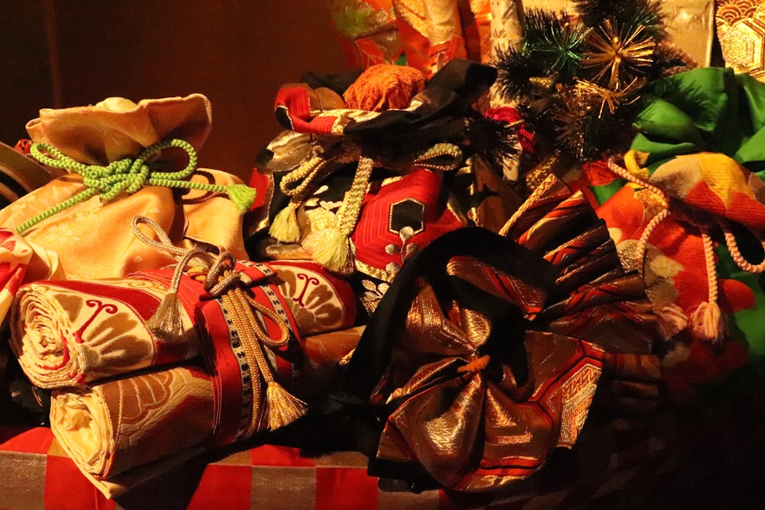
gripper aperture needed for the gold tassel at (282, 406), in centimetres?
approximately 3.1 cm
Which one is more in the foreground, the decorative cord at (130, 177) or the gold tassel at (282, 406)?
the gold tassel
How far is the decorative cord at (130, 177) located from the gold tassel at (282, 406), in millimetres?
approximately 341 mm
